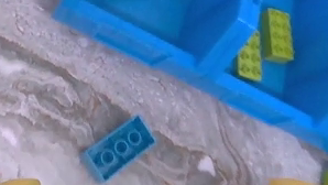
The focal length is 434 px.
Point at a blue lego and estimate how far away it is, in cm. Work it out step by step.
Location: (118, 148)
Opposite edges: (89, 170), (148, 128)
Size in the image = √((148 − 89)² + (170 − 128)²) = 72 px
Actual size ≈ 6.7 cm
Depth = focal length × actual size ÷ size in the image = 434 × 6.7 ÷ 72 = 40.4 cm
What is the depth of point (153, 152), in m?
0.423
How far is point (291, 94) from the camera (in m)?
0.514
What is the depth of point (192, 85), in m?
0.437
